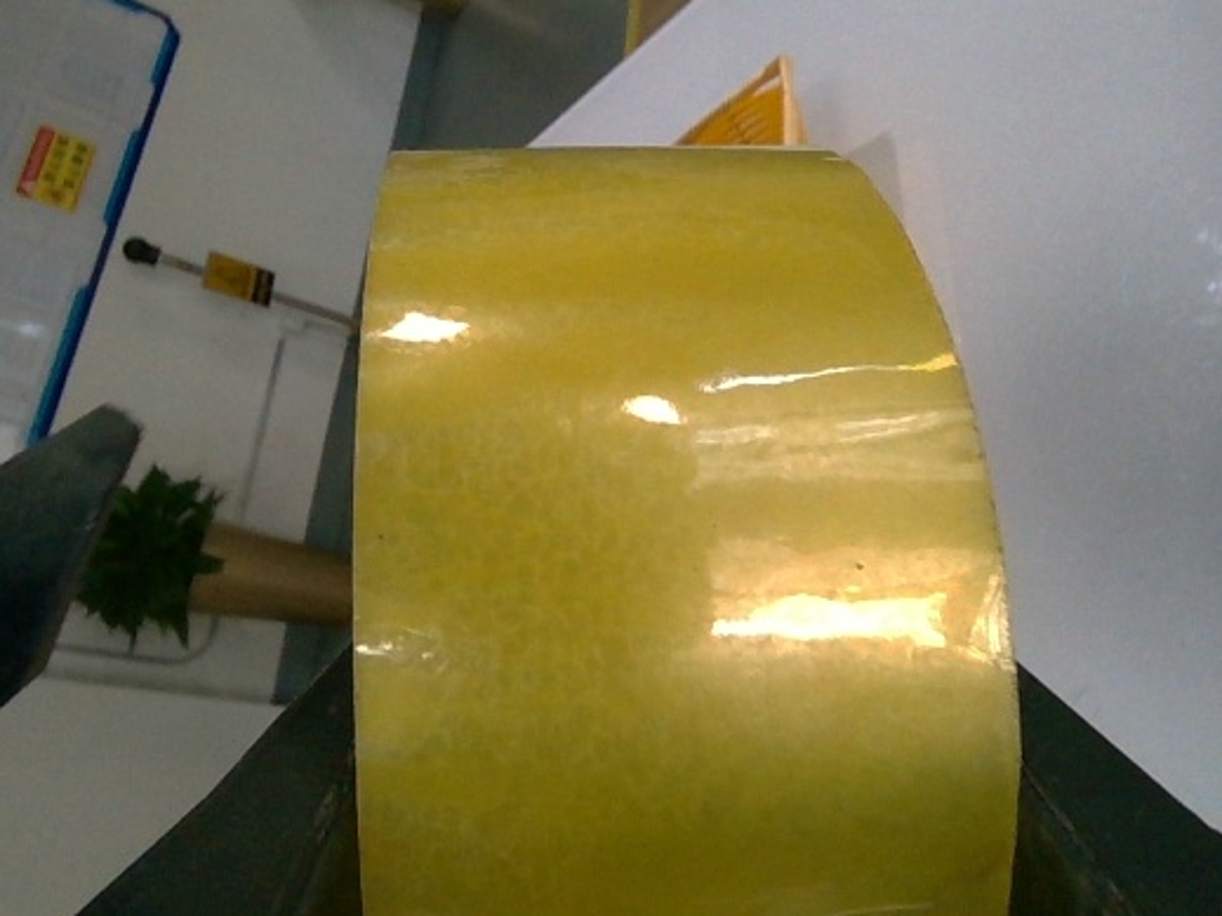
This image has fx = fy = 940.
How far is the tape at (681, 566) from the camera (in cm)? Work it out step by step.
Actual size ≈ 4.7 cm
Edges: (354, 545), (999, 545)
Size in pixels = 999 − 354 = 645 px
Distance = focal length × actual size / size in pixels = 940 × 4.7 / 645 = 6.8 cm
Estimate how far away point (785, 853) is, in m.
0.066
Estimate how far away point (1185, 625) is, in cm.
33.8
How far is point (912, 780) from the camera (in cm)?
6.7
